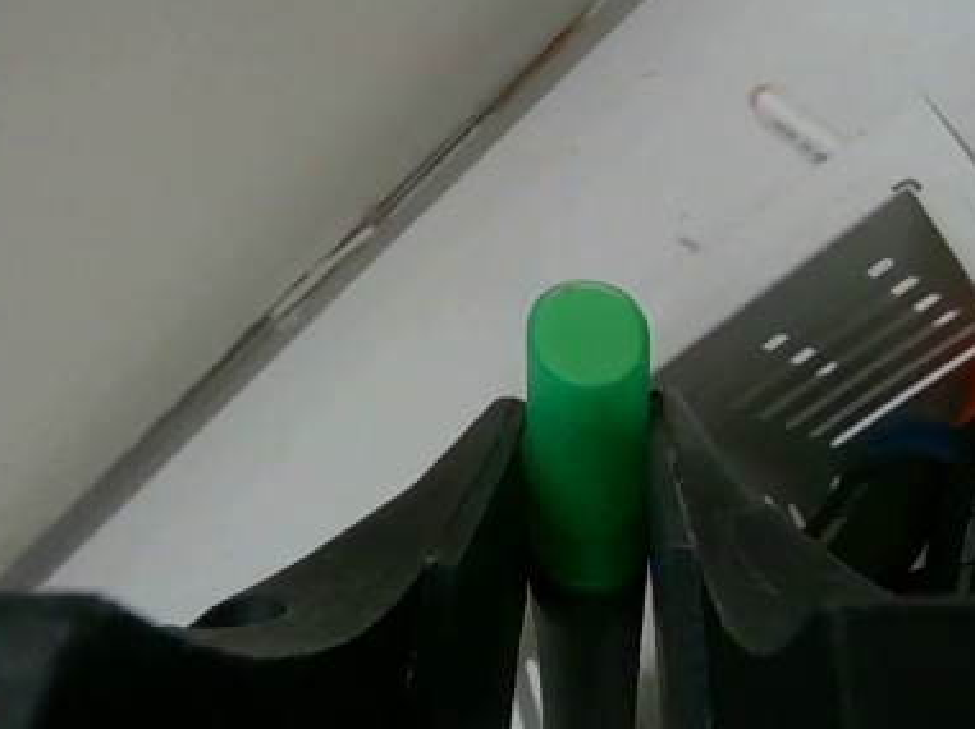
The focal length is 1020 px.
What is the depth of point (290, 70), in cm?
43.7
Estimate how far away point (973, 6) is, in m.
0.33
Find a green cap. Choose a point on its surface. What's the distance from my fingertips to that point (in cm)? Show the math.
Where the fingertips would meet: at (591, 417), depth ≈ 14.9 cm
Green cap: at (584, 331), depth ≈ 12.1 cm
Forward = object depth − fingertip depth = 12.1 − 14.9 = -2.8 cm
Right of the fingertips ≈ 0.0 cm
Down from the fingertips ≈ -1.4 cm
Distance = √(forward² + right² + down²) = √((-2.8)² + 0.0² + (-1.4)²) = 3.1 cm
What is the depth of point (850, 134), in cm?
34.8
